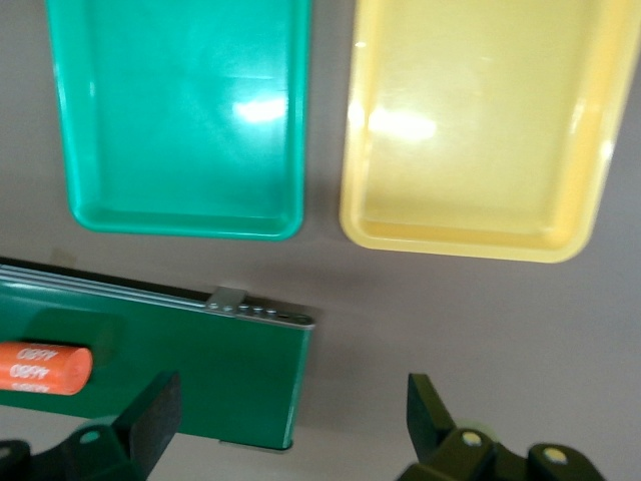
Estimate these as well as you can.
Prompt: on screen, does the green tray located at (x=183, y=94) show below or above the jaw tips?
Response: above

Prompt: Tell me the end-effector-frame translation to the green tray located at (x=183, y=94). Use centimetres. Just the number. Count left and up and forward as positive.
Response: 13.4, 18.6, 26.7

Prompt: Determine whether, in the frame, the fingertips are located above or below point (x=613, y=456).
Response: above

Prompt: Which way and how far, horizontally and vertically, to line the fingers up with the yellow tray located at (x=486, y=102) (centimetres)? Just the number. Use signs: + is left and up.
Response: -18.3, 17.6

